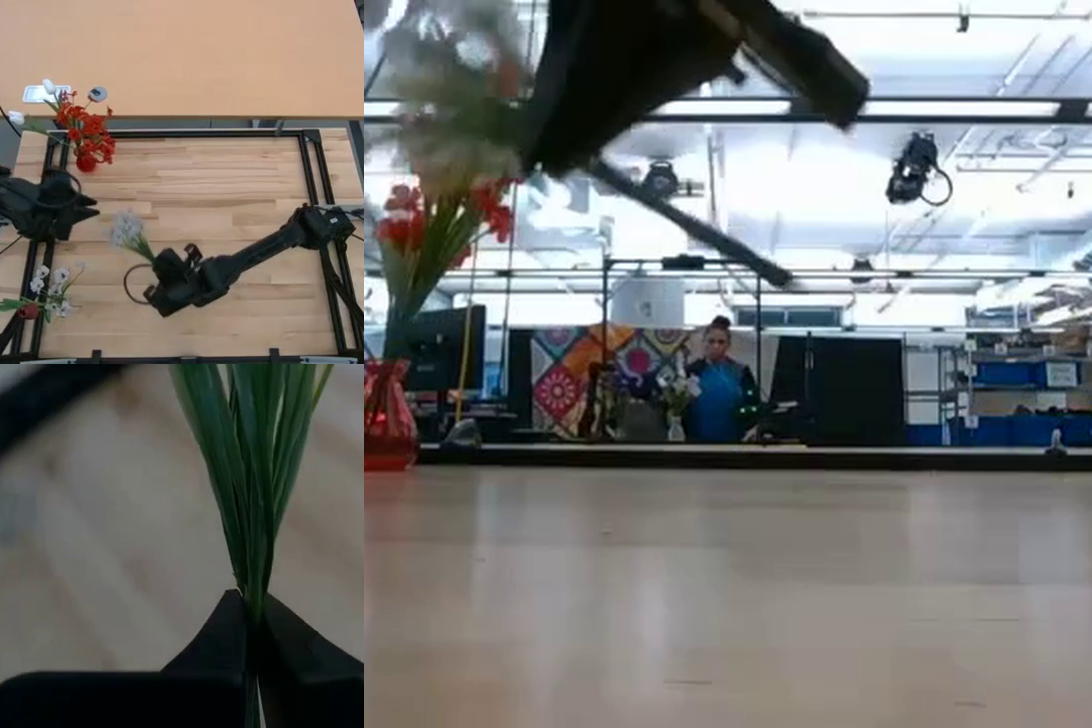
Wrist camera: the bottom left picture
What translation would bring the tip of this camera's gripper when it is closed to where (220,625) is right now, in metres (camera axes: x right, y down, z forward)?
(-0.013, 0.000, -0.029)

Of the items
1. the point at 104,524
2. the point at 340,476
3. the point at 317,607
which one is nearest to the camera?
the point at 317,607

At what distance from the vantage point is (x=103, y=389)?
379mm

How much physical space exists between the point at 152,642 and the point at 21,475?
0.23 m

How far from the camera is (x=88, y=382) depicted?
0.38 metres

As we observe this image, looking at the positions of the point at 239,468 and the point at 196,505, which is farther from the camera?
the point at 196,505

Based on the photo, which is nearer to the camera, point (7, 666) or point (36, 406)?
point (7, 666)

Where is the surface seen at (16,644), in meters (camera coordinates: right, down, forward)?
(-0.129, 0.078, 0.274)

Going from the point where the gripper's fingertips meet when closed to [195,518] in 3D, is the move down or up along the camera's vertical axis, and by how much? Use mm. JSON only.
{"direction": "up", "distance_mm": 42}

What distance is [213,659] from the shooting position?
0.06m

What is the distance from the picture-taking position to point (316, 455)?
0.913 ft

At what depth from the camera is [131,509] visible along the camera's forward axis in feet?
0.99

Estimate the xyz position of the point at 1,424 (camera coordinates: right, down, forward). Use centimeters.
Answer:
(-18.7, -12.8, 36.6)

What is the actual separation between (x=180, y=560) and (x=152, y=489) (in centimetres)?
7.7

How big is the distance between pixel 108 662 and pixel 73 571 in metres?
0.08

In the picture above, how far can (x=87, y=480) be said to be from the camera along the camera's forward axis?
328 mm

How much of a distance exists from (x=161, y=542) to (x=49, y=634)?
11.3 centimetres

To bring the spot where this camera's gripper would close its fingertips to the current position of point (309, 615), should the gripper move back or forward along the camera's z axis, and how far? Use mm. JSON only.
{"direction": "forward", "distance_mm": 118}

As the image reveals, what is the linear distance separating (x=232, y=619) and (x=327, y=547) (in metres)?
0.19

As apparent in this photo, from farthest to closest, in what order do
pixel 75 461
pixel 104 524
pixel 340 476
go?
pixel 75 461 → pixel 104 524 → pixel 340 476

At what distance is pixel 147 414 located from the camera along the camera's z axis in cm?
34.7

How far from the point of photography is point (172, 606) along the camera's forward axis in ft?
0.83

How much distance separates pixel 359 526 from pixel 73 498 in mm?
254

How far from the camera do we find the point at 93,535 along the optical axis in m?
0.30

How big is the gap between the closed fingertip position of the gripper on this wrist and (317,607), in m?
0.14

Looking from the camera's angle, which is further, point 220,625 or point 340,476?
point 340,476

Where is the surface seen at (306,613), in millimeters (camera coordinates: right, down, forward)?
(88, 48, 226)
